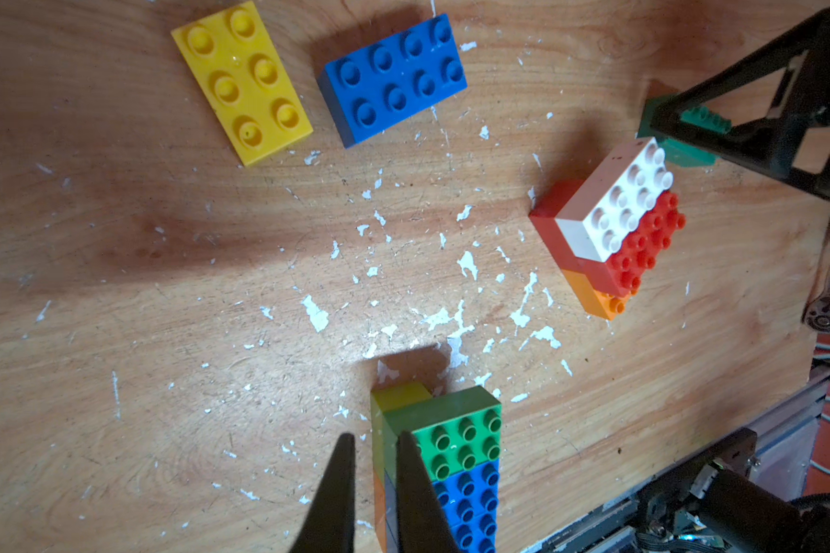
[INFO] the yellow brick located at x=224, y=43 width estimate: 31 mm
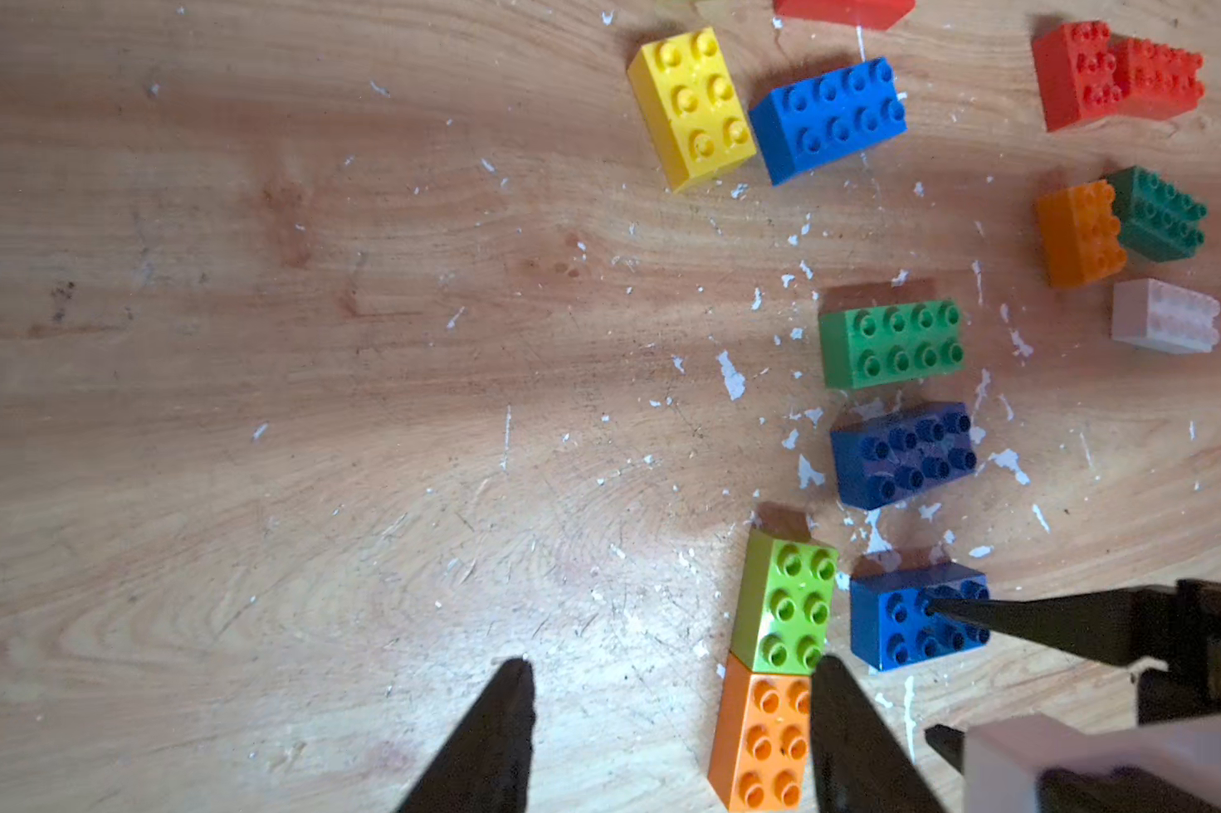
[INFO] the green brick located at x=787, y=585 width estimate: 37 mm
